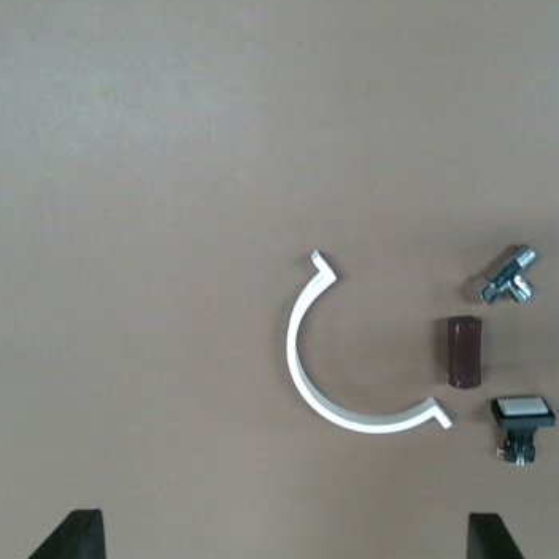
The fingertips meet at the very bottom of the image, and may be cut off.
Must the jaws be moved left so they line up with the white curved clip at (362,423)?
Nope
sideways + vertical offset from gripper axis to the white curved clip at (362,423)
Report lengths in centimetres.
Shift 4.5 centimetres to the right and 7.4 centimetres down.
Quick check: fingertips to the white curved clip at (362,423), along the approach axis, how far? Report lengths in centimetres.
40.2 centimetres along the approach axis.
